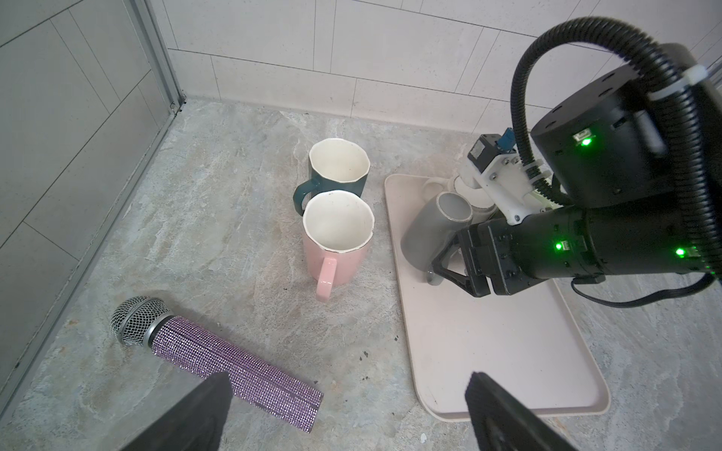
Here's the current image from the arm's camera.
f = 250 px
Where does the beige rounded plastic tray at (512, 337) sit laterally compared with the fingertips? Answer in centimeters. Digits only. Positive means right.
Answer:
+24
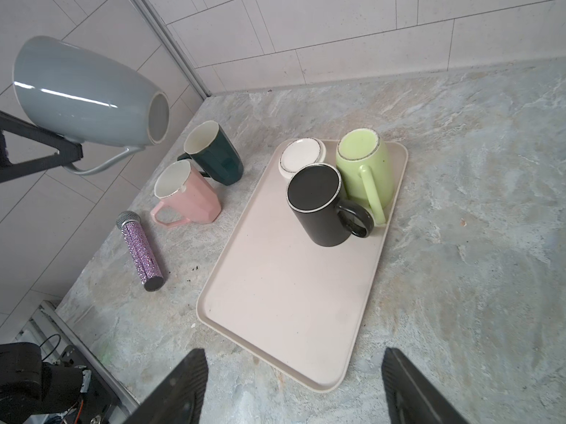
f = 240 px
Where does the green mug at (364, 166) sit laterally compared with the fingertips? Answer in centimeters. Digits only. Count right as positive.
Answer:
+10
